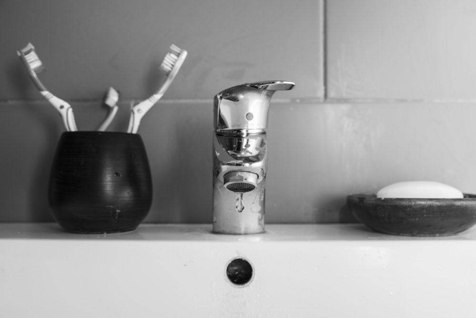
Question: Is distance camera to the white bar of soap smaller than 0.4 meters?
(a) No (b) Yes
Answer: a

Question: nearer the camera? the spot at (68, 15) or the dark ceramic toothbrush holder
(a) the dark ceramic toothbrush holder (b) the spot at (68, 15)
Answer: a

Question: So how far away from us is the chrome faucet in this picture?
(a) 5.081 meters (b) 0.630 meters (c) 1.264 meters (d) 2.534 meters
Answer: b

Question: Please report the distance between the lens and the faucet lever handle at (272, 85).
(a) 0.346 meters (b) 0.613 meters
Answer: b

